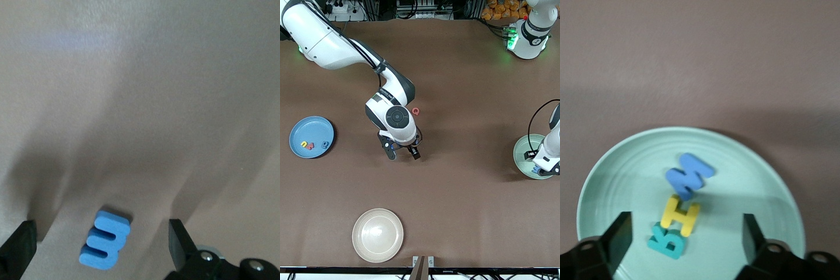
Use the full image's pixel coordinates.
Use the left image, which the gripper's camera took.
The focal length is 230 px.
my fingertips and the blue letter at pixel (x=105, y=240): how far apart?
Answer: 0.8 inches away.
